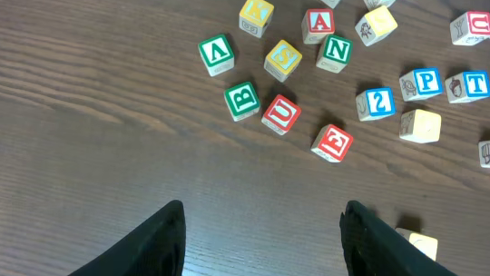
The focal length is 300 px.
To shift a digital zoom from framing the yellow-faced cube @ column 420, row 122 to framing the red-lettered cube @ column 318, row 25, which horizontal direction must the view pan in the image, right or left?
Left.

With the origin at the yellow-topped cube @ column 255, row 14 and x increasing to the left in the image, is the yellow-faced cube @ column 420, row 122's x coordinate negative or positive?
Negative.

If you scatter-plot the objects' pixel coordinates on matplotlib's default y-up axes without inverting them, which of the yellow-topped cube @ column 255, row 14 or the yellow-faced cube @ column 420, row 122 is plotted lower?
The yellow-topped cube.

